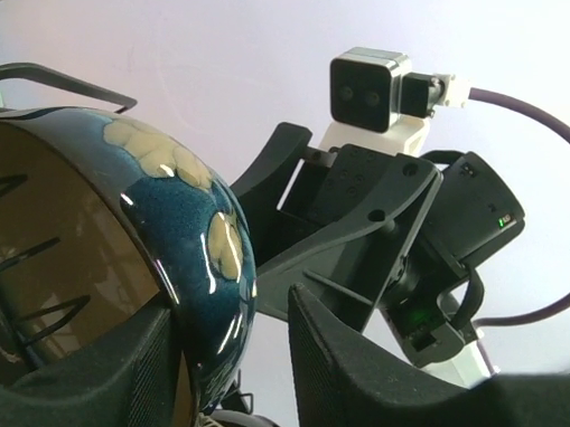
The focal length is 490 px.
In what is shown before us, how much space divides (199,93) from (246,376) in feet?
1.694

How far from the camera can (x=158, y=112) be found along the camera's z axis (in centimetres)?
80.3

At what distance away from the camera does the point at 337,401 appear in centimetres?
6.9

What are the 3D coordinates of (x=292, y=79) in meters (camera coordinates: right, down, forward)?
(0.010, -0.220, 0.810)

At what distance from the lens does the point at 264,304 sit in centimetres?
19.8

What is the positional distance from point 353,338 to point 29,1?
87.7 centimetres

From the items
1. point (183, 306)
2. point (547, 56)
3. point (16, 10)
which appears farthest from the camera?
point (547, 56)

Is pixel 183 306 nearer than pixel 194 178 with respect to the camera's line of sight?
Yes

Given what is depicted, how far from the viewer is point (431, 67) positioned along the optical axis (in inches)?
32.15

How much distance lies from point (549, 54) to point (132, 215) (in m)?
0.879

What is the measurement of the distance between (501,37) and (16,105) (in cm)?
80.4

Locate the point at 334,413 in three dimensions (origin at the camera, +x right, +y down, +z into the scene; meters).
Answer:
(0.007, 0.030, 0.071)

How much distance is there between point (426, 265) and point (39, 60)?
732mm

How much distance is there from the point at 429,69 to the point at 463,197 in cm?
55.9

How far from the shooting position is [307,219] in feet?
0.922

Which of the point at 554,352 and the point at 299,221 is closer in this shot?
the point at 299,221

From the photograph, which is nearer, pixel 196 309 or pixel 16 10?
pixel 196 309

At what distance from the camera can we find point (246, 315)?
142 mm

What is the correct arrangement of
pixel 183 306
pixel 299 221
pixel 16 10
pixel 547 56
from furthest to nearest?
pixel 547 56, pixel 16 10, pixel 299 221, pixel 183 306

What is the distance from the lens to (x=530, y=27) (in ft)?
2.669

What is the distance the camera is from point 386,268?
24.6 centimetres

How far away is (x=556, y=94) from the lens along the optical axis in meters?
0.830

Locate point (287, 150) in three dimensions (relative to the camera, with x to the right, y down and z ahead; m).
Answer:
(0.000, -0.036, 0.282)
